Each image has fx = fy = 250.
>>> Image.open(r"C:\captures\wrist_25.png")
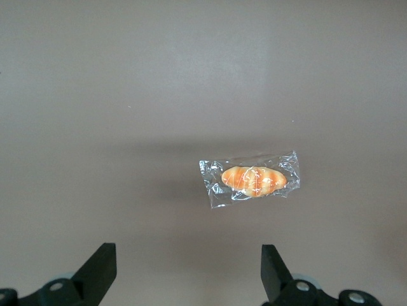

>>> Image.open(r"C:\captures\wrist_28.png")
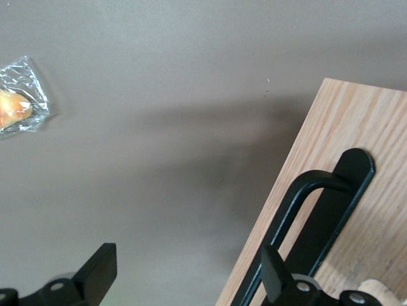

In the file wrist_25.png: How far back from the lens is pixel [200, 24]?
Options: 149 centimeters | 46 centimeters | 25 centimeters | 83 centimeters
46 centimeters
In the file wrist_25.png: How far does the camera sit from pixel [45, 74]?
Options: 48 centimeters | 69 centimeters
48 centimeters
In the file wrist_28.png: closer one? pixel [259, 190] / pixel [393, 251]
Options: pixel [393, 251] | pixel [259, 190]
pixel [393, 251]
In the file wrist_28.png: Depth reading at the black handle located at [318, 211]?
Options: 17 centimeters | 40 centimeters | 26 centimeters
17 centimeters
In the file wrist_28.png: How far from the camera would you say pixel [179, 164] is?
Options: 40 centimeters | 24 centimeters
40 centimeters
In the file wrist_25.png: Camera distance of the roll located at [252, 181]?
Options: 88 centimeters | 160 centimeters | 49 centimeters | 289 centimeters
49 centimeters
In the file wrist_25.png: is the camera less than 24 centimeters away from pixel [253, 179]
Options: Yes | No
No
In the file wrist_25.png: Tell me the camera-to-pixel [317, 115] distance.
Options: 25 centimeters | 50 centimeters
50 centimeters
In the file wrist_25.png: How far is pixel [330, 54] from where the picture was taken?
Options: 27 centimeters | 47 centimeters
47 centimeters
